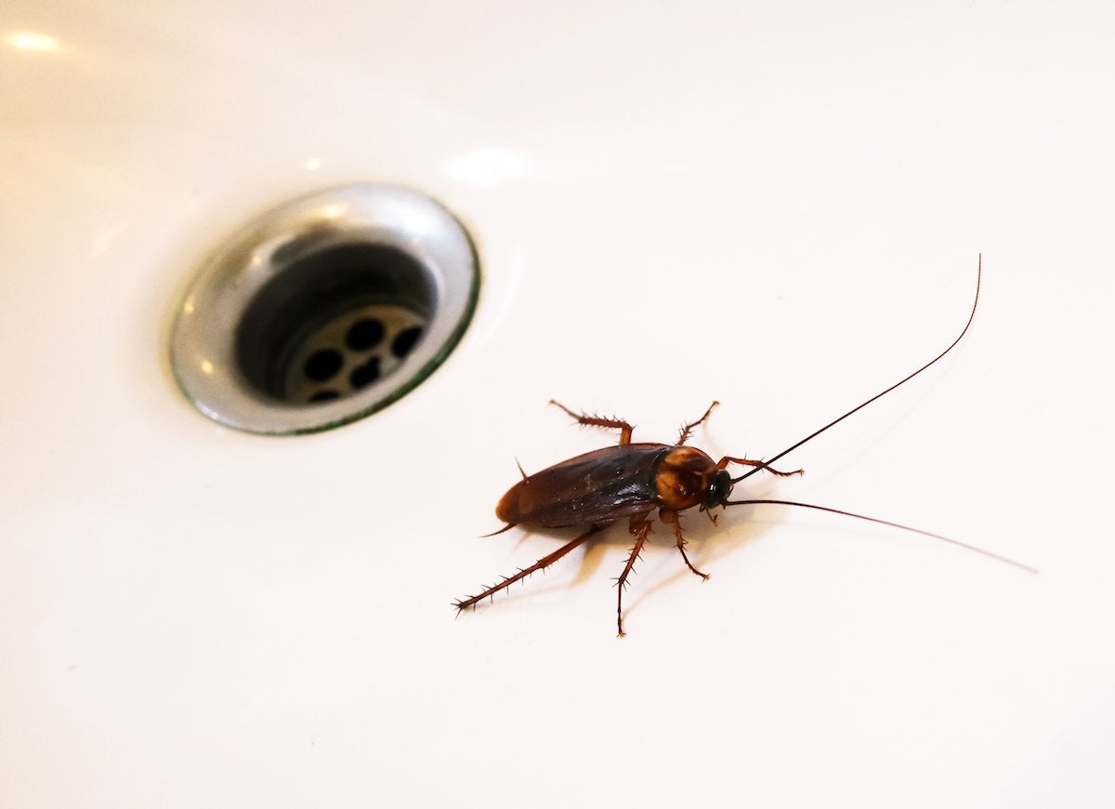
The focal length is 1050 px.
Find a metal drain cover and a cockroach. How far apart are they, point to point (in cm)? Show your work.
Metal drain cover: pixel (324, 309), depth ≈ 22.9 cm
Cockroach: pixel (658, 491), depth ≈ 16.8 cm
Gap across the image ≈ 7.6 cm
Depth gap = 22.9 − 16.8 = 6.1 cm
Distance = √(gap across the image² + depth gap²) = √(7.6² + 6.1²) = 9.7 cm
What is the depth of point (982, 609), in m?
0.13
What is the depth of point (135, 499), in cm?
18.2
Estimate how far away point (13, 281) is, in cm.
20.9
